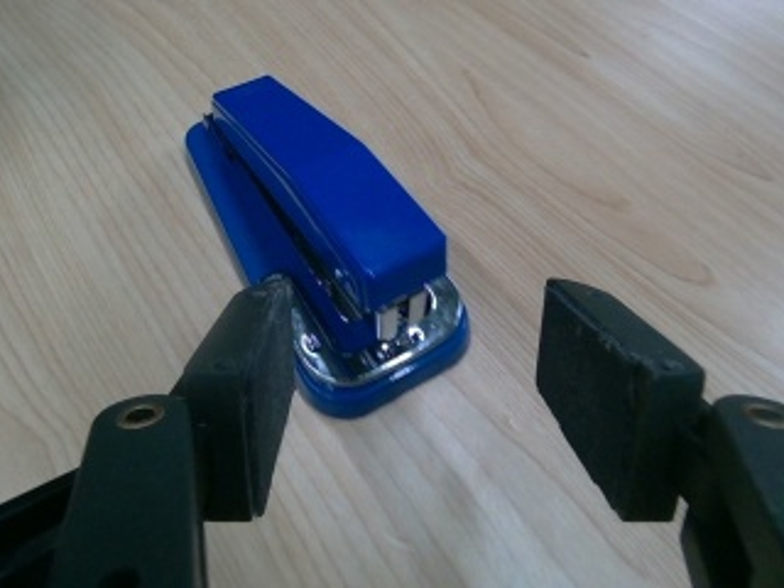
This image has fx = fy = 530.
Give me the longest visible dimension of the stapler at x=324, y=224. Around 4.5 inches, longest side.
